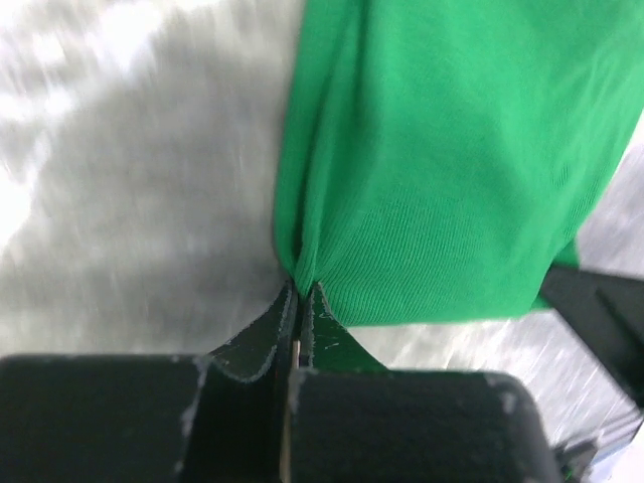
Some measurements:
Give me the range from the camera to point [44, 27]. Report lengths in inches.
3.5 in.
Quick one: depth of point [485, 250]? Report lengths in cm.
18.7 cm.
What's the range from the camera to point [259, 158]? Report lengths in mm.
128 mm.
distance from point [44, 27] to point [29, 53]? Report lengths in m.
0.007 m.
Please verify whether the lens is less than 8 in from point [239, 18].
Yes.
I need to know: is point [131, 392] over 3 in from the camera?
No.
